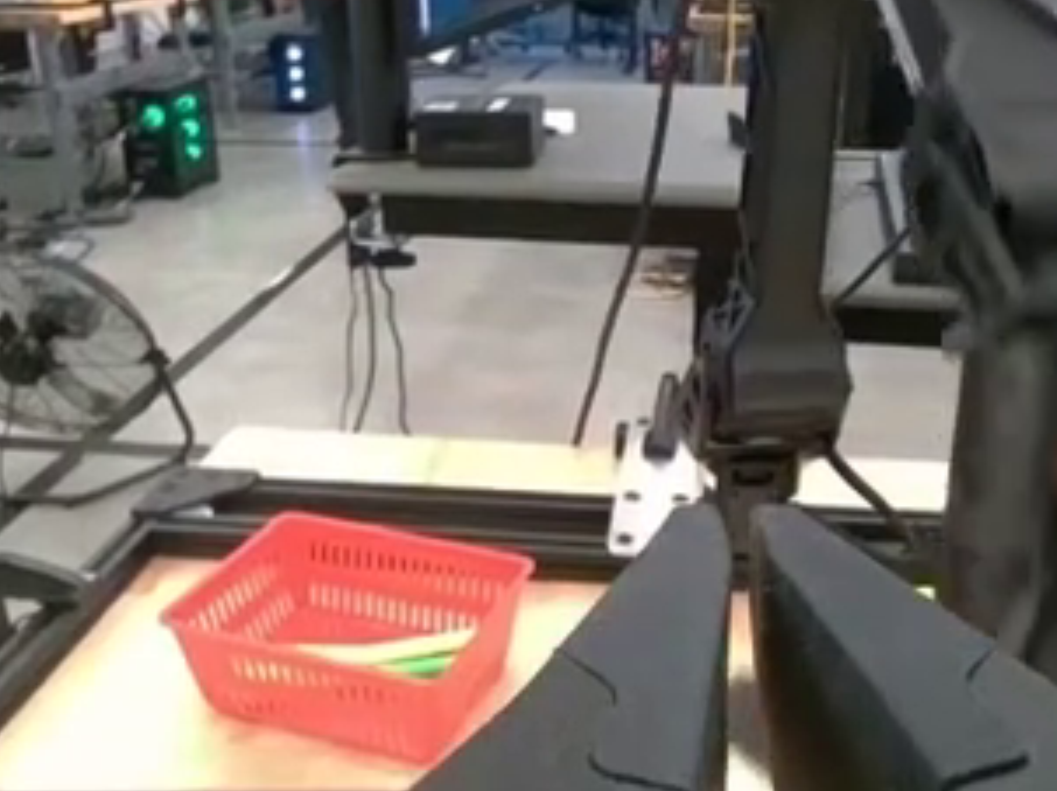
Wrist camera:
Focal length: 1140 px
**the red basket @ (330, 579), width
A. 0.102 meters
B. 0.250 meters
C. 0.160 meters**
C

